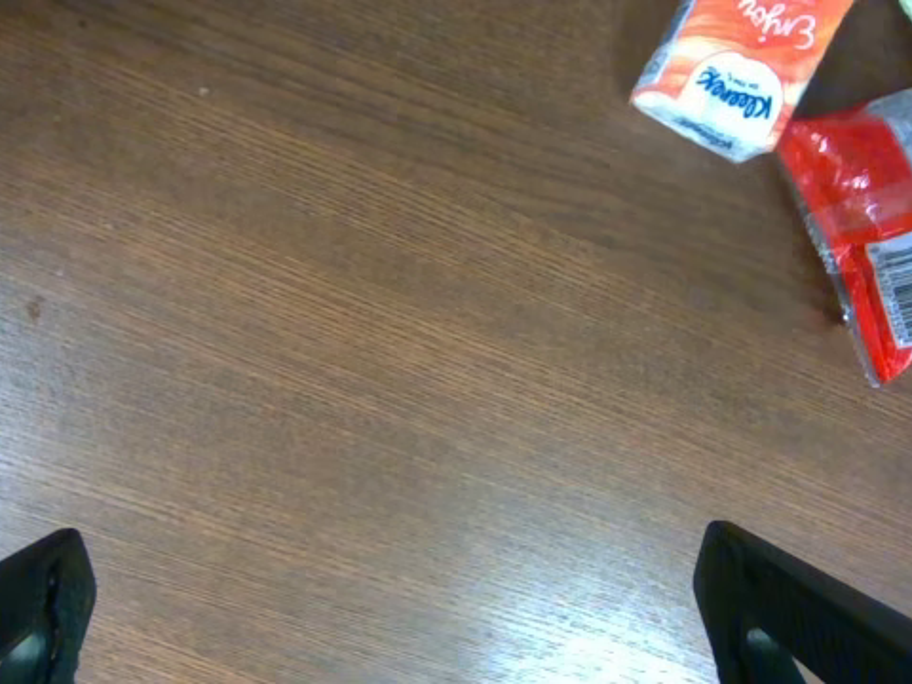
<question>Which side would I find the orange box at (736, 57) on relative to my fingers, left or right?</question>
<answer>right</answer>
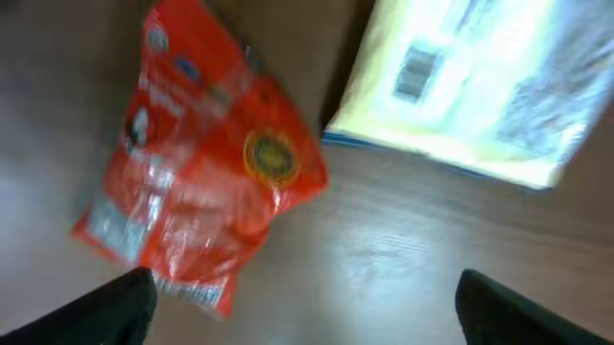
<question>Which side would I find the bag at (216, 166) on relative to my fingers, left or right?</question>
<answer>left</answer>
